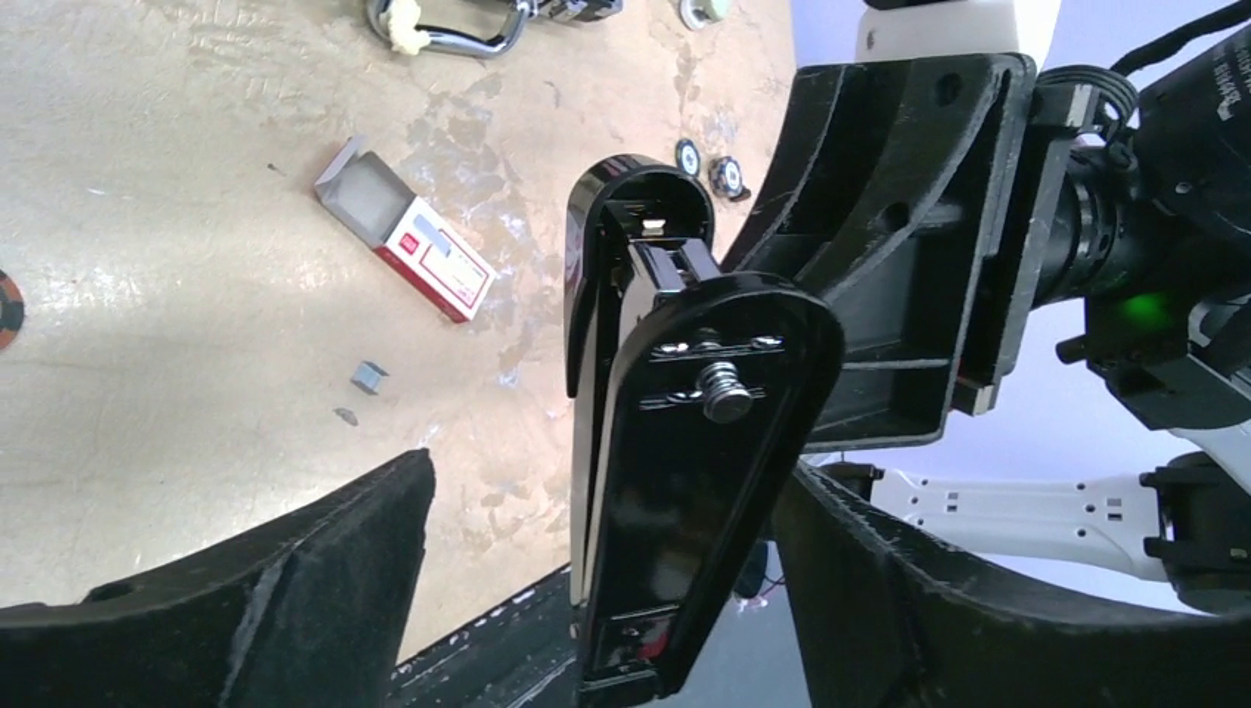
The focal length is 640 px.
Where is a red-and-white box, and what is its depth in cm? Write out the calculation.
Location: (362, 191)
Edge pixels: (331, 161), (479, 306)
Span in pixels = √((479 − 331)² + (306 − 161)²) = 207 px
True span ≈ 10.8 cm
Distance from the camera = focal length × true span ÷ span in pixels = 640 × 10.8 ÷ 207 = 33.4 cm
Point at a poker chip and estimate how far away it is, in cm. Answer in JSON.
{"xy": [11, 295], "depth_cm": 22.4}
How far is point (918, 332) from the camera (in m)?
0.175
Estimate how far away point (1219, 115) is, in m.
0.176
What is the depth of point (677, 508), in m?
0.115
